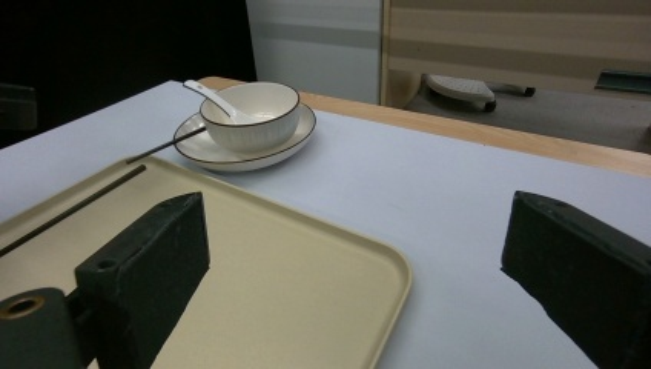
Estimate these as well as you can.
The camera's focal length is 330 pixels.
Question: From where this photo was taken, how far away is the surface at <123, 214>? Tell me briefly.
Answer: Somewhere near 342 millimeters.

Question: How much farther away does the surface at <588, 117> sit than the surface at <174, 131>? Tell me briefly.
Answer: by 1147 millimeters

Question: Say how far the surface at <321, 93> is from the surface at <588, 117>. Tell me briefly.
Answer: Around 1334 millimeters.

